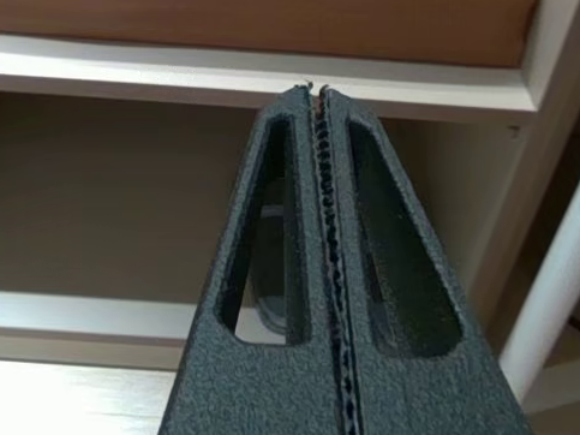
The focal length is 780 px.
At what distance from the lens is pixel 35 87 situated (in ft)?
2.075

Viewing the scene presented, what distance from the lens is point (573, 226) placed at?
65.6 centimetres

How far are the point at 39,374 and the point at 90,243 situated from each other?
0.552 feet

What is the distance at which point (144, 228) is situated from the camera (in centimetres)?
98.9

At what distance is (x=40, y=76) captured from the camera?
0.626 m

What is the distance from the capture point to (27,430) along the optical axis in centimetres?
85.3

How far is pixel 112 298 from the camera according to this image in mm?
915

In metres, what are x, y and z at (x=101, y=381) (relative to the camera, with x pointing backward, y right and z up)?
(-0.904, -0.221, -0.189)

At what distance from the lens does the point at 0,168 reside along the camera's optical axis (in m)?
1.027

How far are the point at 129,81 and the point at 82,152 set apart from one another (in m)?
0.458

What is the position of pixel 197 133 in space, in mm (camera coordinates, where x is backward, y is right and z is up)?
(-1109, -136, 121)

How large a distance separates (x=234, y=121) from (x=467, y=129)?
1.351 ft

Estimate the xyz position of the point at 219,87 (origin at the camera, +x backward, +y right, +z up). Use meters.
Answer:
(-0.641, -0.061, 0.109)

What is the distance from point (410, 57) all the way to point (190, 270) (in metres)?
0.412

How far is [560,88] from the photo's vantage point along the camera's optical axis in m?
0.637

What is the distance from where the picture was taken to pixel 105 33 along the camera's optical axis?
654 millimetres

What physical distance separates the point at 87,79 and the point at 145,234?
377mm
